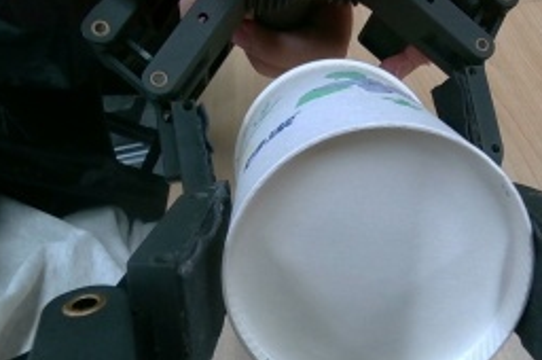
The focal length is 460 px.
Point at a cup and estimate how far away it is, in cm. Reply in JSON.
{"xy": [373, 263], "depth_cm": 7.6}
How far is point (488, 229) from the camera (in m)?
0.076
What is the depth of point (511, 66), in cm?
35.0
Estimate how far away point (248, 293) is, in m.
0.076
